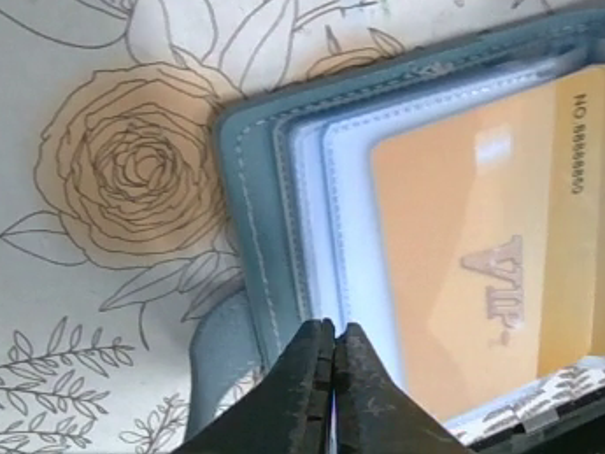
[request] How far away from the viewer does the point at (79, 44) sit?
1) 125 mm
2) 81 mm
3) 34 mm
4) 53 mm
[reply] 1
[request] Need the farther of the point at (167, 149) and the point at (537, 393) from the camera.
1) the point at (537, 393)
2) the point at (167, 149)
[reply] 1
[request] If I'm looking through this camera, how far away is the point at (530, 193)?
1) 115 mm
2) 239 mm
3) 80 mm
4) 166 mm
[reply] 4
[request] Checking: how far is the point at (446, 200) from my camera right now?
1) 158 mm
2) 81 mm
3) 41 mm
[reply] 1
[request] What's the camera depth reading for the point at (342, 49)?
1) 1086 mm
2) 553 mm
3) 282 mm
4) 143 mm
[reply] 4
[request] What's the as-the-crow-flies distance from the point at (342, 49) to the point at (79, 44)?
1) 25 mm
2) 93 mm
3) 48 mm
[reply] 3
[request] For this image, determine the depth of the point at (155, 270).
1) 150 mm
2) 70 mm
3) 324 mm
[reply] 1
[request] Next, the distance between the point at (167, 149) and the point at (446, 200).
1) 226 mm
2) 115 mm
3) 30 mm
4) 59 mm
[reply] 4
